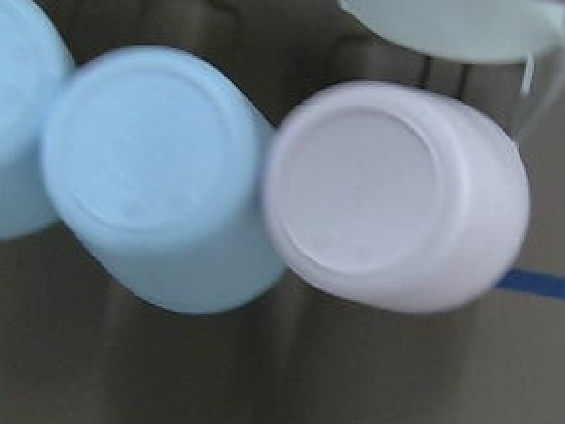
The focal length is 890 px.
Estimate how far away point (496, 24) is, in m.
0.264
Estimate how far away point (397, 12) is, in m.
0.268
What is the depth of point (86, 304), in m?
0.390
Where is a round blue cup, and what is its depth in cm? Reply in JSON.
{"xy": [155, 144], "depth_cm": 23.1}
